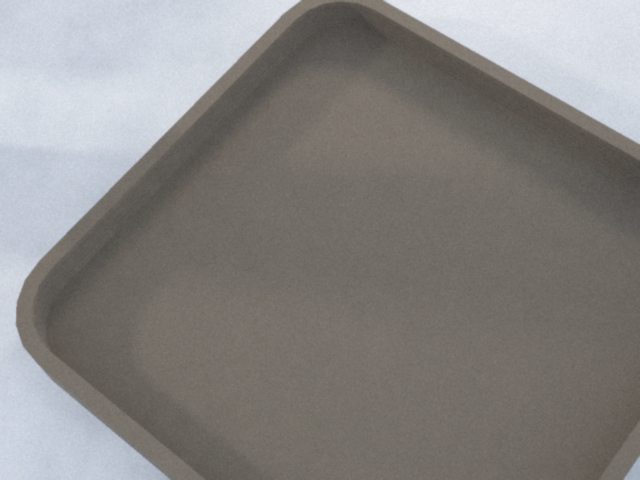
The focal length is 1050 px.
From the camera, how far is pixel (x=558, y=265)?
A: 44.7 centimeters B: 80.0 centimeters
A: 44.7 centimeters
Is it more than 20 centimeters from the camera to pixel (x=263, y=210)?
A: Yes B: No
A: Yes
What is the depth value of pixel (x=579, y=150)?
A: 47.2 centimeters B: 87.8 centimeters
A: 47.2 centimeters
